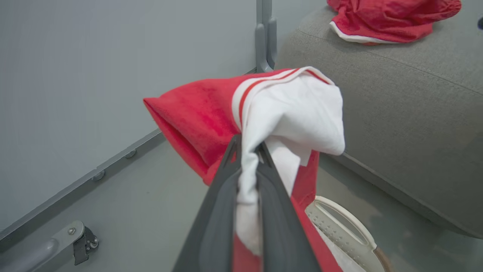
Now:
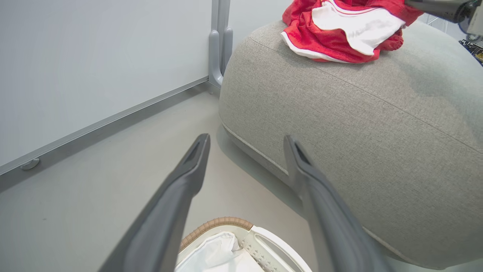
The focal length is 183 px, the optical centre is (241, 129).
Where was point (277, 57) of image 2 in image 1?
[327, 45]
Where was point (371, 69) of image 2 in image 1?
[424, 47]
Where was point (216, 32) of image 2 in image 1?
[261, 25]
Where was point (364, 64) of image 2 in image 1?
[416, 42]
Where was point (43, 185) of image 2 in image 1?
[141, 169]
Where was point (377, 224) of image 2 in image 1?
[435, 196]
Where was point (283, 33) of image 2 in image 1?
[332, 22]
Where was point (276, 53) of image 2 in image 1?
[325, 42]
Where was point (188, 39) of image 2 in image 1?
[237, 37]
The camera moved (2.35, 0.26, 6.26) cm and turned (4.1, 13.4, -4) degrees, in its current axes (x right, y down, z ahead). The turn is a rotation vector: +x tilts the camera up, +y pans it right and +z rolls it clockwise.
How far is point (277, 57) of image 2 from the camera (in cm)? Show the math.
Same point in image 1: (327, 45)
Lens distortion: small
Corrected for the turn = (327, 45) rotated by (-4.1, -13.4, 4) degrees = (282, 70)
Shift in y = 70 - 57 = 13 px
Pixels from centre = 70 - 129 = -59 px
Depth = (focal length · move down - pixels from centre · move ahead) / shift = (183 · 0.26 - (-59) · 6.26) / 13 = (47.58 - (-369.34)) / 13 = 416.92 / 13 = 32.1 cm
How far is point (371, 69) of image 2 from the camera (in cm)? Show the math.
Same point in image 1: (424, 47)
Lens distortion: too large to triangulate
Estimated depth ≈ 27.3 cm
